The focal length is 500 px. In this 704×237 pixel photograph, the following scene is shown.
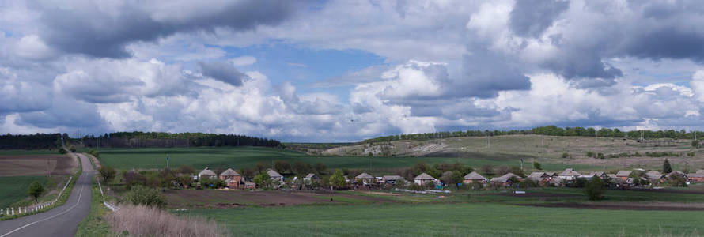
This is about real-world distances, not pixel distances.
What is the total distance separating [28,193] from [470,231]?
246 ft

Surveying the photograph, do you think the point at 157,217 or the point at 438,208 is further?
the point at 438,208

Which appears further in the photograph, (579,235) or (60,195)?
(60,195)

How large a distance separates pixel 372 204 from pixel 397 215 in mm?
21677

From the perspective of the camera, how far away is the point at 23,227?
2944 cm

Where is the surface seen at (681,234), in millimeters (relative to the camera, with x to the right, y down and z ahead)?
(17340, 6099, 26297)

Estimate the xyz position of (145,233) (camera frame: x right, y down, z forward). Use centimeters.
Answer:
(-883, 493, 2142)

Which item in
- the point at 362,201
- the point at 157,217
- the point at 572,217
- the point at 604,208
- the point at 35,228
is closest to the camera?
the point at 157,217

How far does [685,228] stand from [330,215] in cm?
2967

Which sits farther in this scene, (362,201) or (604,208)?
(362,201)

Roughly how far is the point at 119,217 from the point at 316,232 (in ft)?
35.7

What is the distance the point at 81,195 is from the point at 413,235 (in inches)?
2532

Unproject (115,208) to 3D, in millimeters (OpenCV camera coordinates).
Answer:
(-21322, 8080, 44969)

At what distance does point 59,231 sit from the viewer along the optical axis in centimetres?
2733

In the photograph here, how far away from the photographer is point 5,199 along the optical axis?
70.4m

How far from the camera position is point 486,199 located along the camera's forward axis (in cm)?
7400

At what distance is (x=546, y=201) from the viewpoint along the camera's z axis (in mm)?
69438

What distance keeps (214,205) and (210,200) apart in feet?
24.2

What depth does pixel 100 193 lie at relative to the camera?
250 ft

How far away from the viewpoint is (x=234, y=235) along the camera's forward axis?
84.0ft

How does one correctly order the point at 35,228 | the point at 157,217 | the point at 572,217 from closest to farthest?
the point at 157,217, the point at 35,228, the point at 572,217

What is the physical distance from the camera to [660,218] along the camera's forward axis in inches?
1471

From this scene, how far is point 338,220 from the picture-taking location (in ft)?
131
